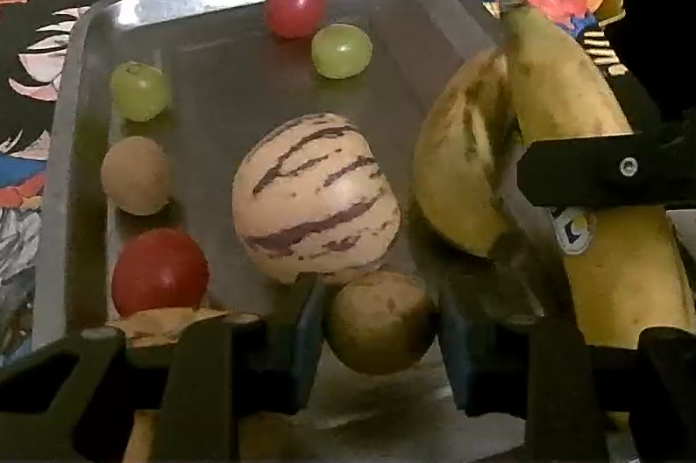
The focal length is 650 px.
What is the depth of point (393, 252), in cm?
21.4
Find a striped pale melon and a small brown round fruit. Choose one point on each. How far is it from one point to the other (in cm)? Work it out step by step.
Striped pale melon: pixel (316, 199), depth ≈ 17.4 cm
Small brown round fruit: pixel (381, 322), depth ≈ 13.0 cm
Difference across the image ≈ 2.7 cm
Depth difference = 17.4 - 13.0 = 4.4 cm
Straight-line distance = √(difference across the image² + depth difference²) = √(2.7² + 4.4²) = 5.2 cm
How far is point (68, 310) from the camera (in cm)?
17.4
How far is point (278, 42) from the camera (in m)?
0.314
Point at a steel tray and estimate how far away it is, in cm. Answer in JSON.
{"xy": [69, 143], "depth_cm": 23.2}
